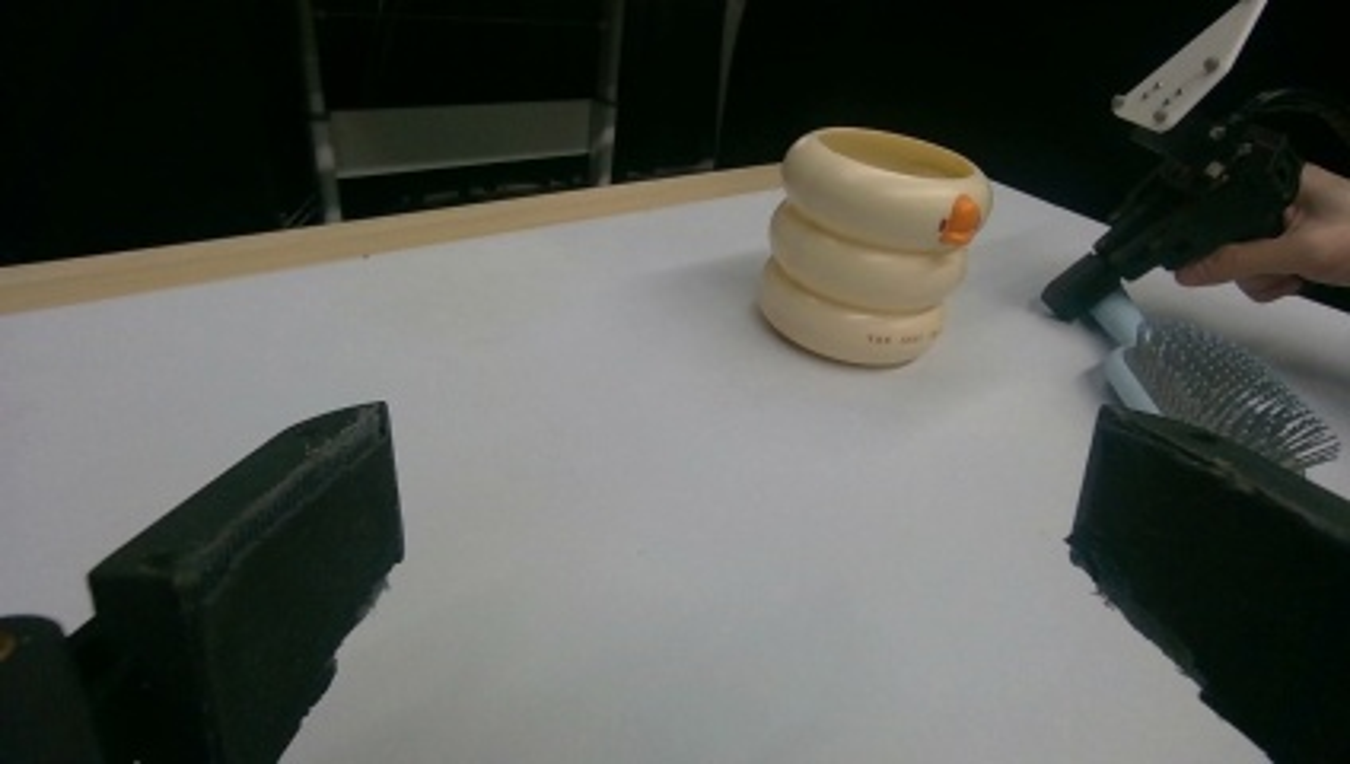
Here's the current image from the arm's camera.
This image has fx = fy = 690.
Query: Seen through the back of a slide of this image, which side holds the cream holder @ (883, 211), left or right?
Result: Left
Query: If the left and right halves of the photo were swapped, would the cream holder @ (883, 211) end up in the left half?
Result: Yes
